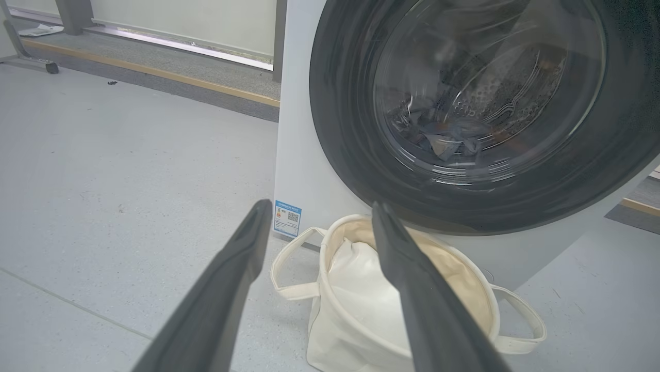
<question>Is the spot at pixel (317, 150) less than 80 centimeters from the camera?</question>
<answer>Yes</answer>
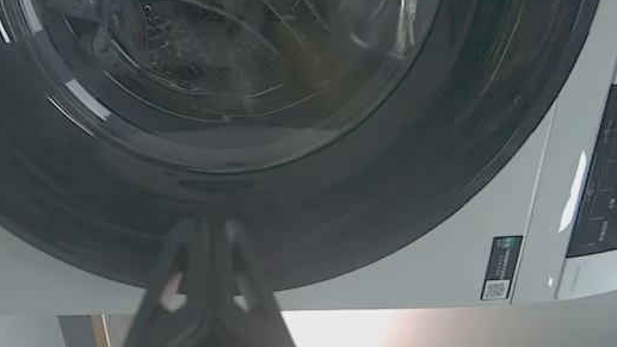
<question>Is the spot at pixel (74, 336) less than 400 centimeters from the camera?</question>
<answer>Yes</answer>
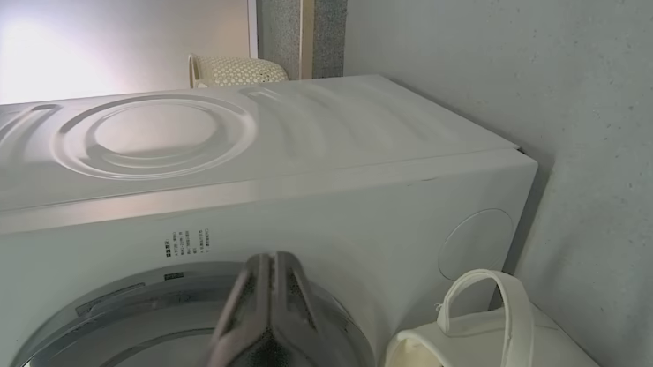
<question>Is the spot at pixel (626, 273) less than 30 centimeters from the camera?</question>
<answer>No</answer>
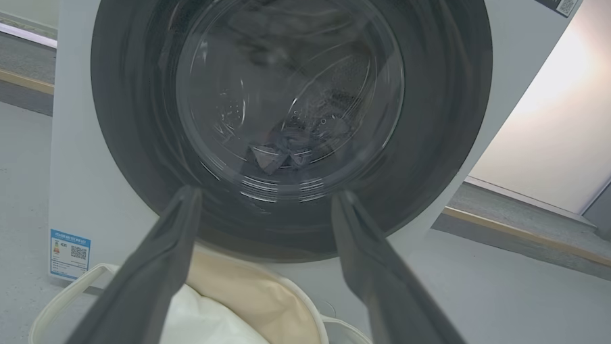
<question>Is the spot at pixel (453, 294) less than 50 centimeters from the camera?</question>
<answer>No</answer>
